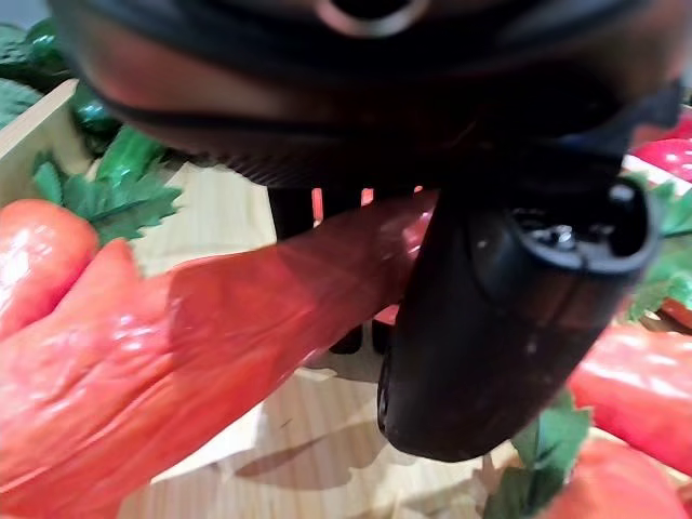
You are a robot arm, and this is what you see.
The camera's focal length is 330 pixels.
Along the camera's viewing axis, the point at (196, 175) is 23.3 centimeters out.
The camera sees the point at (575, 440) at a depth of 9.7 centimeters.
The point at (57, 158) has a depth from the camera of 18.4 centimeters.
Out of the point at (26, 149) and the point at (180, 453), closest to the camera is the point at (180, 453).
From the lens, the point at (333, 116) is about 4.9 centimeters away.
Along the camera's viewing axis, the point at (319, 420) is 11.9 centimeters out.
